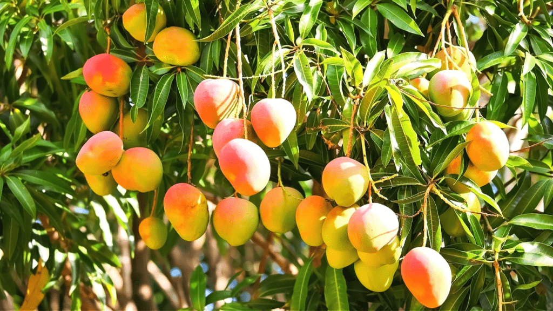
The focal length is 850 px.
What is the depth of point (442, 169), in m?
1.61
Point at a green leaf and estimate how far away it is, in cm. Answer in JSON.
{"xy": [230, 22], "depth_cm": 160.5}
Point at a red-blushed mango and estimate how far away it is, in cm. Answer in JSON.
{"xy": [427, 276], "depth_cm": 145.5}
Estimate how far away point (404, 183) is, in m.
1.61
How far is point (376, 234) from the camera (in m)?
1.45
